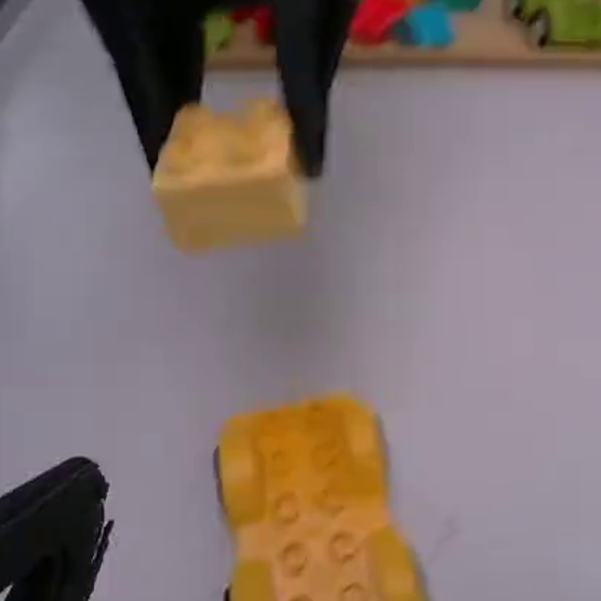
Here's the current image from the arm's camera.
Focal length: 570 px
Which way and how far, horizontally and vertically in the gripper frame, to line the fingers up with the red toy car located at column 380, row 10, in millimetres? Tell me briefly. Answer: Shift 2 mm right and 68 mm up.
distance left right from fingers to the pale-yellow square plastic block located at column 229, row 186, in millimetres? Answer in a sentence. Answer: With respect to the gripper tips, the lateral displacement of the pale-yellow square plastic block located at column 229, row 186 is 33 mm left.
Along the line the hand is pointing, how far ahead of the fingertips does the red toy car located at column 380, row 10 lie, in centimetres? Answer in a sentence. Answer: The remaining forward travel before the fingers are even with the red toy car located at column 380, row 10 is 41.5 cm.
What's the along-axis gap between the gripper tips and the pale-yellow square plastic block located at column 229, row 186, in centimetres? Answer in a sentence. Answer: The axial distance from the jaws to the pale-yellow square plastic block located at column 229, row 186 is 5.2 cm.
